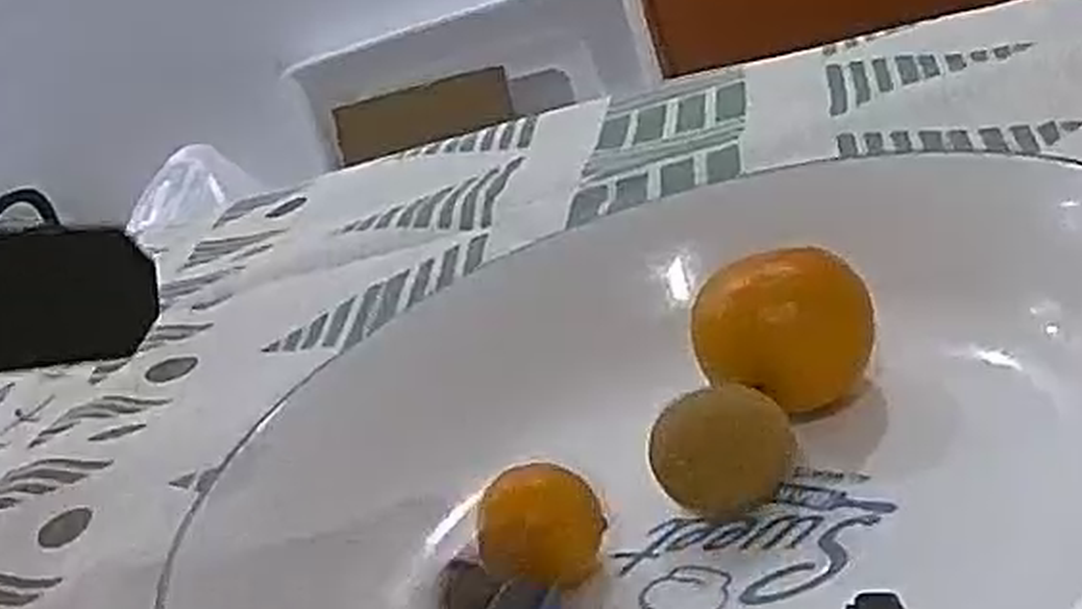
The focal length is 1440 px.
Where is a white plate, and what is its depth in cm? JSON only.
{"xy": [1054, 433], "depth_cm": 26.3}
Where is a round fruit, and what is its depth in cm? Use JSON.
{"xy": [786, 319], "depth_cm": 29.1}
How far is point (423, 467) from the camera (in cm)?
31.0
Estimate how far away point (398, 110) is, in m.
1.829
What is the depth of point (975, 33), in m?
0.517
